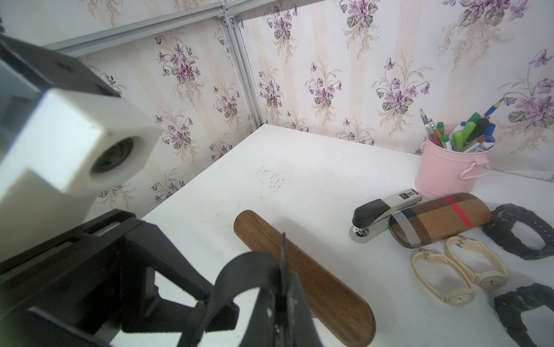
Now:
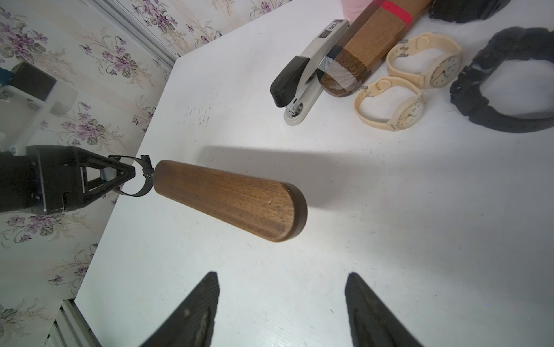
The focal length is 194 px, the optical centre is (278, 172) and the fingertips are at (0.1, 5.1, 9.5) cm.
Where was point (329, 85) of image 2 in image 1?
[397, 233]
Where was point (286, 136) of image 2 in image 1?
[347, 247]
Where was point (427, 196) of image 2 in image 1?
out of view
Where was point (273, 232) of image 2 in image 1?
[347, 336]
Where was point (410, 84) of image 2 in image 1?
[464, 274]
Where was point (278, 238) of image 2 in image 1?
[351, 344]
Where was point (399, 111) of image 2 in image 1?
[454, 293]
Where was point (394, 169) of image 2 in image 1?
[438, 334]
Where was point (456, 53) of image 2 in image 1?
[504, 276]
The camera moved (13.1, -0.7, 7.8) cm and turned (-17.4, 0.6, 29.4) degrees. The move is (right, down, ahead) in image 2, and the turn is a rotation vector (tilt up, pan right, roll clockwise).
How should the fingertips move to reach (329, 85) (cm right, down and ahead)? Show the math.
Same point in image 1: (397, 233)
Lens distortion: small
With the camera's turn undone = (397, 233) rotated by (17.4, -0.6, -29.4) degrees = (394, 110)
Disparity in x = 394 - 329 = 65 px
Pixels from centre = 394 - 278 = 116 px
Depth = (focal length · move right - pixels from centre · move ahead) / disparity = (194 · 13.1 - 116 · 7.8) / 65 = (2541.4 - 904.8) / 65 = 1636.6 / 65 = 25.2 cm
Right of the camera ≈ 6.6 cm
Down from the camera ≈ -10.4 cm
From the fingertips = (right, down, depth) - fingertips = (6.6, -10.4, 25.2) - (0.1, 5.1, 9.5) = (6.5, -15.5, 15.7) cm
Between the fingers? no
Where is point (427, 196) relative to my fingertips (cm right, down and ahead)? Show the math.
Same point in image 1: out of view, so can't triangulate
Depth by eye ≈ 18.3 cm
Right of the camera ≈ 14.0 cm
Down from the camera ≈ 2.1 cm
From the fingertips = (right, down, depth) - fingertips = (14.0, 2.1, 18.3) - (0.1, 5.1, 9.5) = (13.9, -3.0, 8.8) cm
Between the fingers? no
